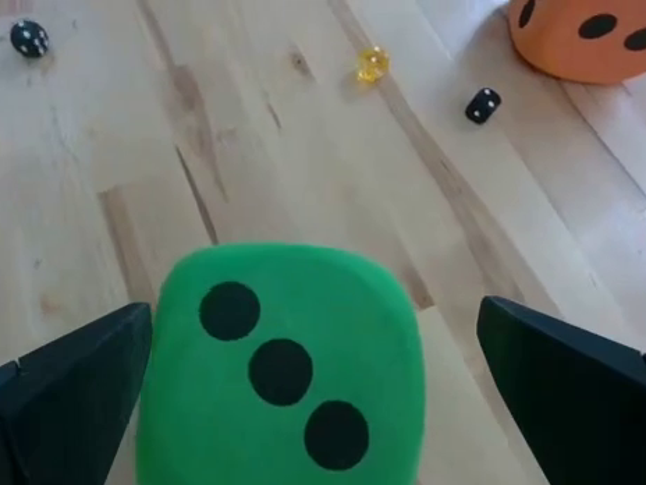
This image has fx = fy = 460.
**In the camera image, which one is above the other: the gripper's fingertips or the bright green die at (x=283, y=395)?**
the gripper's fingertips

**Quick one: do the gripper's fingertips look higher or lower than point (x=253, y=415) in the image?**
higher

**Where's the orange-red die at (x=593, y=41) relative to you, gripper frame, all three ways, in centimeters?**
15.9 to the right; 7.5 up; 17.4 forward

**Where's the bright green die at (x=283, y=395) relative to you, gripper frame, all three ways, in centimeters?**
1.0 to the left; 2.2 down; 0.3 forward

